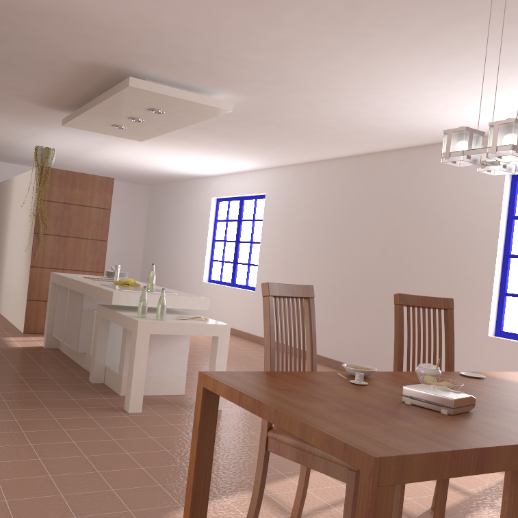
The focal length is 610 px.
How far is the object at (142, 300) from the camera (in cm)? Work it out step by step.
Edge pixels: (145, 285), (141, 317)
Real size: about 23.5 cm
Size in the image = sqrt((145 - 141)^2 + (317 - 285)^2) = 32 px
Distance = focal length * real size / size in the image = 610 * 23.5 / 32 = 448.0 cm
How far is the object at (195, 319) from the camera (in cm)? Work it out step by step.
Edge pixels: (177, 317), (209, 319)
Real size: about 24.9 cm
Size in the image = sqrt((209 - 177)^2 + (319 - 317)^2) = 32 px
Distance = focal length * real size / size in the image = 610 * 24.9 / 32 = 474.7 cm
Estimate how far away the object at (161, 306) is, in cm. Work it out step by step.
Edge pixels: (163, 288), (160, 320)
Real size: about 23.8 cm
Size in the image = sqrt((163 - 160)^2 + (320 - 288)^2) = 32 px
Distance = focal length * real size / size in the image = 610 * 23.8 / 32 = 453.7 cm
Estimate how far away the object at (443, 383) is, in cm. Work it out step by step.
Edge pixels: (419, 377), (461, 388)
Real size: about 15.7 cm
Size in the image = sqrt((461 - 419)^2 + (388 - 377)^2) = 43 px
Distance = focal length * real size / size in the image = 610 * 15.7 / 43 = 222.7 cm
